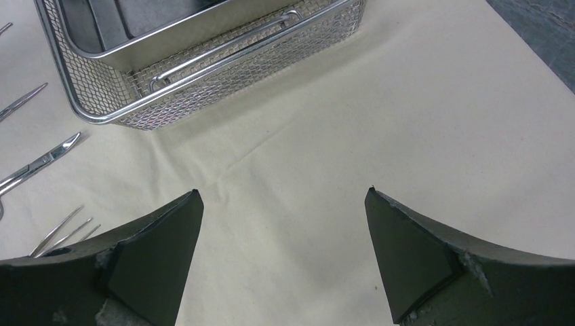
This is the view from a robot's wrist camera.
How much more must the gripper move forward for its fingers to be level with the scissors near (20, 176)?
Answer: 9.0 cm ahead.
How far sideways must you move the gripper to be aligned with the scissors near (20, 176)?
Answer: From here, 26.0 cm to the left.
